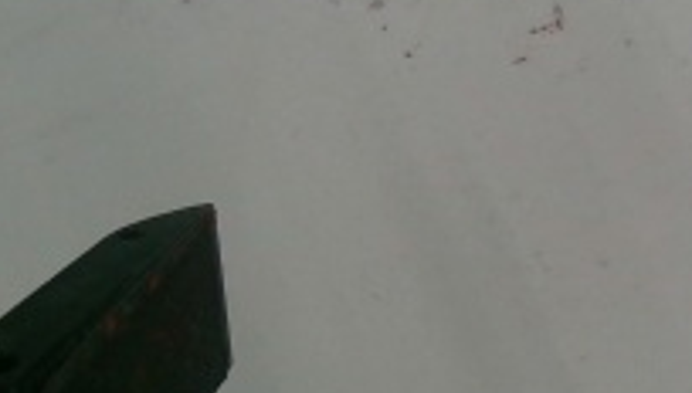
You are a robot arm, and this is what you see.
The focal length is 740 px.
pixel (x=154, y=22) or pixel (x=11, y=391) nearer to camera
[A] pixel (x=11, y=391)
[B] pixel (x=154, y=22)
[A] pixel (x=11, y=391)
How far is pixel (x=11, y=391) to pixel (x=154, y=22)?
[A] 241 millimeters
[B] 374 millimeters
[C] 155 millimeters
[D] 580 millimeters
[A] 241 millimeters
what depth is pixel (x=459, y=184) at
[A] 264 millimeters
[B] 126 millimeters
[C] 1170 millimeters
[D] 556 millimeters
[A] 264 millimeters
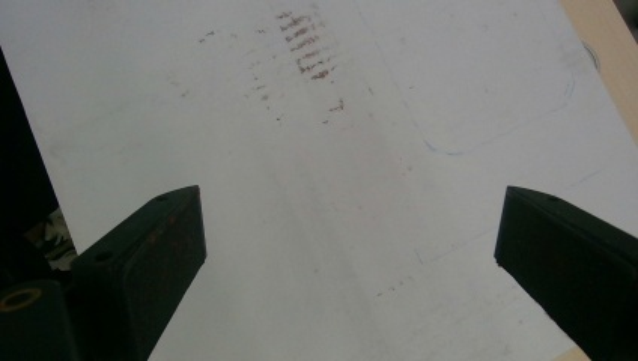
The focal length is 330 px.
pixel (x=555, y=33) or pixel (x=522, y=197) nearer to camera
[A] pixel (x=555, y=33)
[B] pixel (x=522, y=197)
[B] pixel (x=522, y=197)
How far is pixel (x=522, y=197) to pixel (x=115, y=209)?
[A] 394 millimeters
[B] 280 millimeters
[B] 280 millimeters
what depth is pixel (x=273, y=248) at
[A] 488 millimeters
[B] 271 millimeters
[B] 271 millimeters
